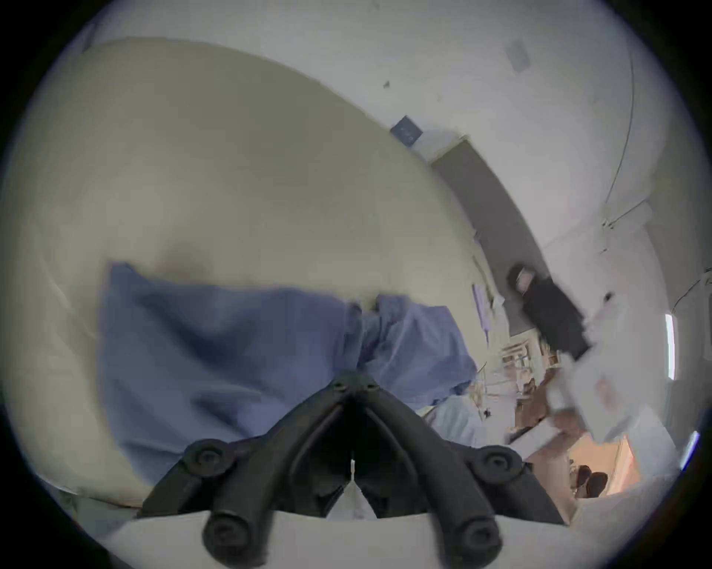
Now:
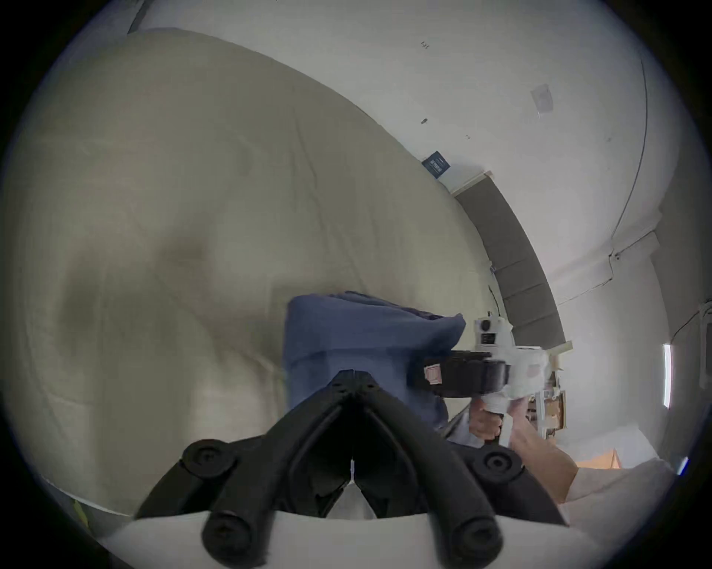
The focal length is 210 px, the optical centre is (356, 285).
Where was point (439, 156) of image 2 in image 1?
[409, 121]
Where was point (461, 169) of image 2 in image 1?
[436, 134]
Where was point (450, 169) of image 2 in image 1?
[423, 135]
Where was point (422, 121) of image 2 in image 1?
[384, 85]
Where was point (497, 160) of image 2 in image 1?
[475, 124]
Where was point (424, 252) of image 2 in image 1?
[365, 207]
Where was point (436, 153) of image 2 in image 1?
[405, 119]
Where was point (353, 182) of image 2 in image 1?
[261, 134]
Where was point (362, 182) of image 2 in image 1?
[277, 134]
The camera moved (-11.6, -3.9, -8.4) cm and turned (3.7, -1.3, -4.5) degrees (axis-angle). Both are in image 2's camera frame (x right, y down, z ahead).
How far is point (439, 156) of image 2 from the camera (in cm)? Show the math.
In image 1: (409, 121)
Lens distortion: too large to triangulate
Depth by eye ≈ 107.5 cm
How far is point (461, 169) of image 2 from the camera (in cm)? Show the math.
In image 1: (436, 134)
Lens distortion: too large to triangulate
Depth by eye ≈ 116.1 cm
